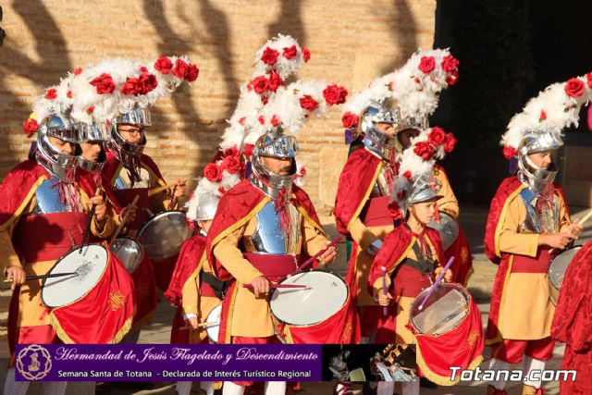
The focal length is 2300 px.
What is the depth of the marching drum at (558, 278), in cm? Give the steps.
Endpoints: (580, 245), (553, 304)
Actual size ≈ 41.9 cm
Size in pixels = √((580 - 553)² + (304 - 245)²) = 65 px
Depth = focal length × actual size / size in pixels = 2300 × 41.9 / 65 = 1482.6 cm
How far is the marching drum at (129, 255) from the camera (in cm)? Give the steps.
Endpoints: (115, 238), (138, 267)
Actual size ≈ 24.5 cm
Size in pixels = √((138 - 115)² + (267 - 238)²) = 37 px
Depth = focal length × actual size / size in pixels = 2300 × 24.5 / 37 = 1523.0 cm
